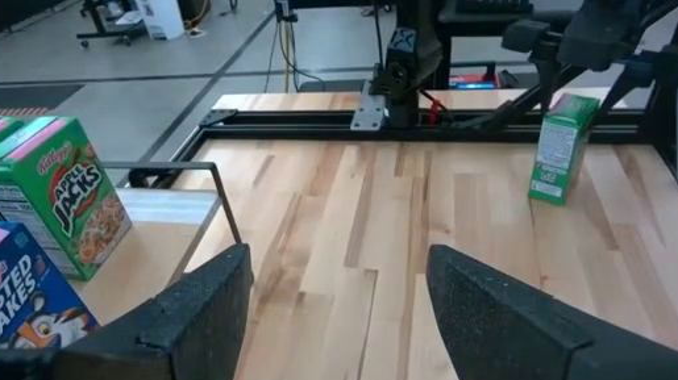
> What's the lateral misalignment of the green cereal box near (41, 176) relative to the jaws? Measure in centimeters.
left by 20.3 centimeters
> Tell me the along-axis distance from the gripper's tips to the green cereal box near (41, 176). Measure in centimeters.
~20.0 centimeters
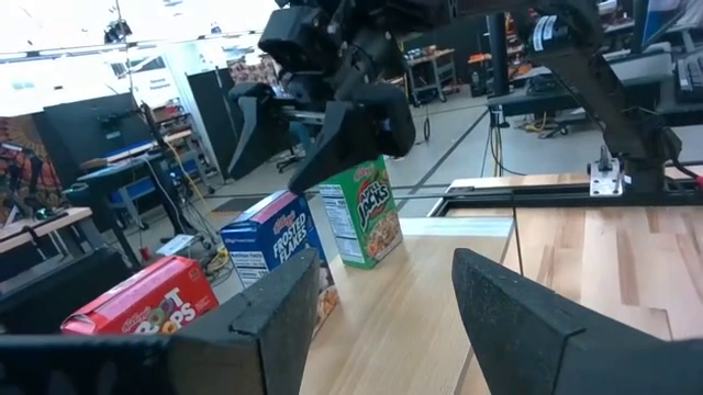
> What's the lateral misalignment of the blue cereal box near (271, 230) relative to the jaws? Measure in centimeters.
left by 7.8 centimeters
> Tell me the along-axis distance from the gripper's tips to the green box near (357, 192). Measure in centimeters.
~26.8 centimeters
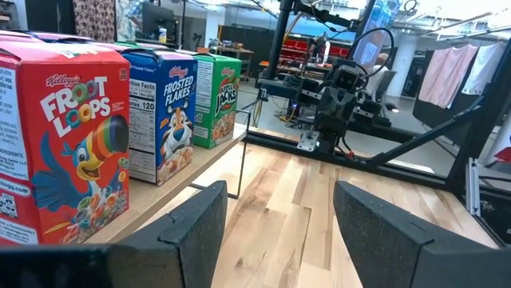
> What's the lateral misalignment of the red cereal box near (65, 80) relative to the jaws? Measure in centimeters.
left by 11.1 centimeters
> Tell me the along-axis distance from the gripper's tips to the red cereal box near (65, 80). Measure in centimeters.
~4.1 centimeters
